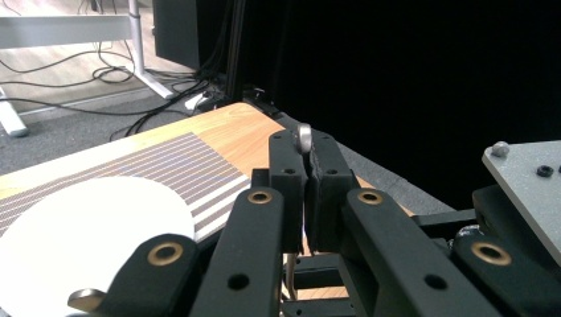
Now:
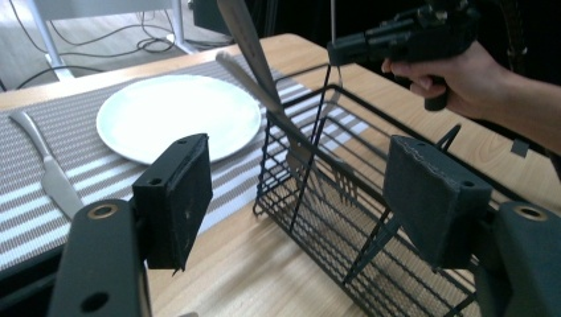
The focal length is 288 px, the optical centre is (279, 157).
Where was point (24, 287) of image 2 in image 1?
on the gripper
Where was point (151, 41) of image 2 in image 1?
[108, 70]
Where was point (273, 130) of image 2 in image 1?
hidden
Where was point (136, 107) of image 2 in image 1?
[51, 226]
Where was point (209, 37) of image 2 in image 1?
[172, 67]
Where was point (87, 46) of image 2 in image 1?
[35, 74]
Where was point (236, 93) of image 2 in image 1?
[170, 198]
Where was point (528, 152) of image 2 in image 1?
hidden
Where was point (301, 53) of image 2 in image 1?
[250, 129]
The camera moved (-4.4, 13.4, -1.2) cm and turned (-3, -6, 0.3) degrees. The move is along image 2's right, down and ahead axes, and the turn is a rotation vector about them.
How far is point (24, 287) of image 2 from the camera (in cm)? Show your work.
Same point in image 1: it moves with the camera, so can't triangulate
Estimated depth ~ 6.2 cm
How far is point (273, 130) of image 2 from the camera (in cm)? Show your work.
Same point in image 1: hidden, so can't triangulate
Estimated depth ~ 39.6 cm
